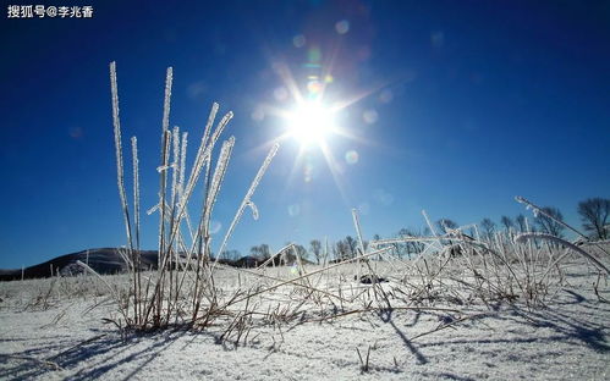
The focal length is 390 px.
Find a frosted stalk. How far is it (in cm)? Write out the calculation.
Position in the image: (120, 147)
Edges: (113, 61), (130, 247)
Size in the image = √((130 − 113)² + (247 − 61)²) = 187 px
Real size ≈ 21.0 cm
Distance = focal length × real size / size in the image = 390 × 21.0 / 187 = 43.8 cm
